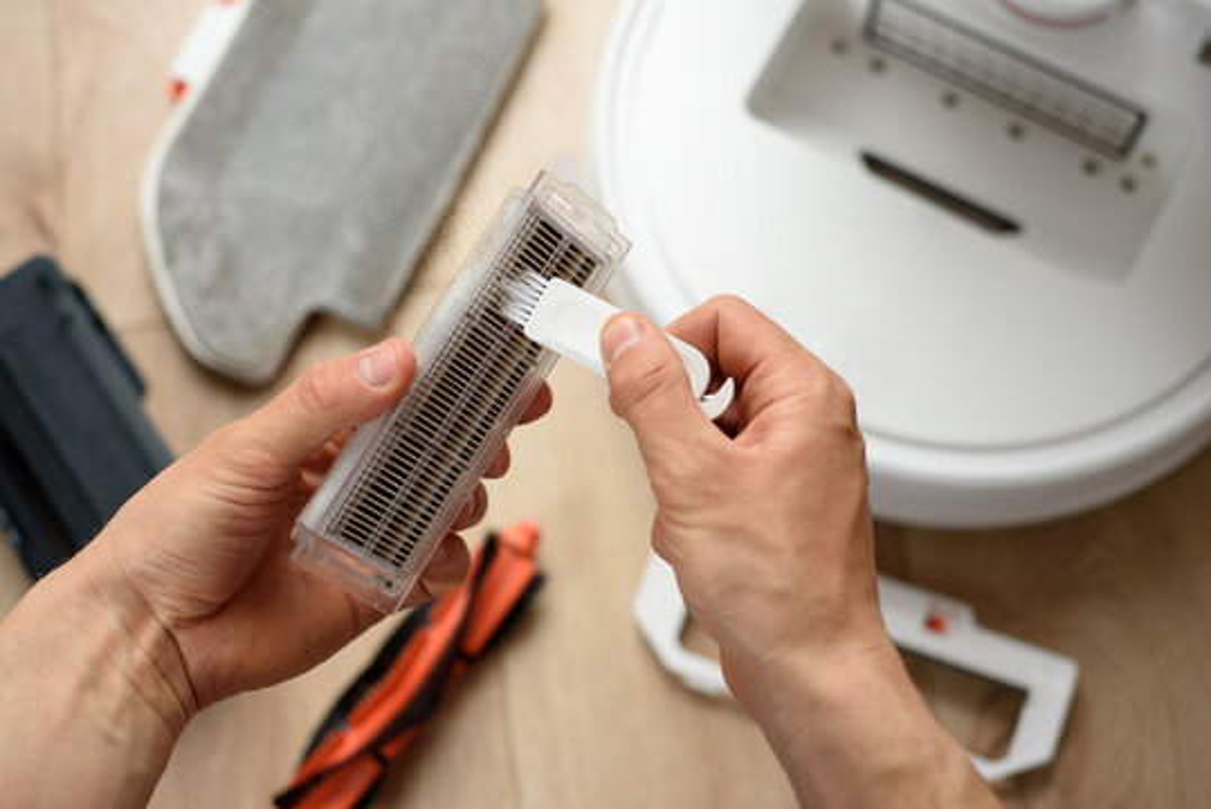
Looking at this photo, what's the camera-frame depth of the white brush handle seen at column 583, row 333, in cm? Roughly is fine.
It's about 55 cm away.
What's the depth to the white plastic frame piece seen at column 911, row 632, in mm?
The depth is 819 mm.
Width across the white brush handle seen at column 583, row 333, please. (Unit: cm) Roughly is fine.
About 2 cm.
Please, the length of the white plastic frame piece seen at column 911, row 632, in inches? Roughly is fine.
About 8 in, I think.
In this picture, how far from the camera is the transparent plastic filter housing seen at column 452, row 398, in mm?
It's roughly 556 mm from the lens.
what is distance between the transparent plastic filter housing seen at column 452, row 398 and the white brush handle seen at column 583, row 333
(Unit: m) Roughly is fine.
Estimated: 0.04 m.
